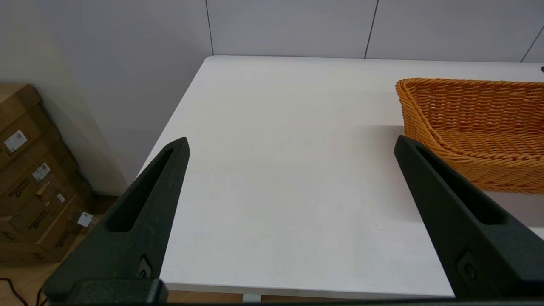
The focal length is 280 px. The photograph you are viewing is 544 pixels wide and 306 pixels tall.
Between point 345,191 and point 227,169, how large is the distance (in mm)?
172

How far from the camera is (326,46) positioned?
2.324 feet

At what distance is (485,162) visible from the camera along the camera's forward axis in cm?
32.3

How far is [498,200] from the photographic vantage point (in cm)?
37.2

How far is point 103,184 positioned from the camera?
111.7cm

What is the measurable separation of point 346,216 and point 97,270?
31.9cm

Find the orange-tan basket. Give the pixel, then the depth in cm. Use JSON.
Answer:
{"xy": [476, 123], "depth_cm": 48.1}

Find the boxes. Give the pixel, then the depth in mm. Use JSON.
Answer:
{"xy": [25, 169], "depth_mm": 860}

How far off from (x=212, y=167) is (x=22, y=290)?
1.100 metres

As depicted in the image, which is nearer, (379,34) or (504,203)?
(504,203)

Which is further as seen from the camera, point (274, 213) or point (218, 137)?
point (218, 137)

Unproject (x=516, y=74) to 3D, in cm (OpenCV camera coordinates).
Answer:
(61.2, -21.1, 69.2)

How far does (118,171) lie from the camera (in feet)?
3.478

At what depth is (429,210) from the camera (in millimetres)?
96

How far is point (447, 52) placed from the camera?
0.713 metres

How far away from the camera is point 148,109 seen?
2.793 feet

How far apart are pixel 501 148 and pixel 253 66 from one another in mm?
534

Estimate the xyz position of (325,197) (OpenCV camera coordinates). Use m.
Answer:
(0.067, 0.055, 0.371)

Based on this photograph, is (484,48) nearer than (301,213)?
No
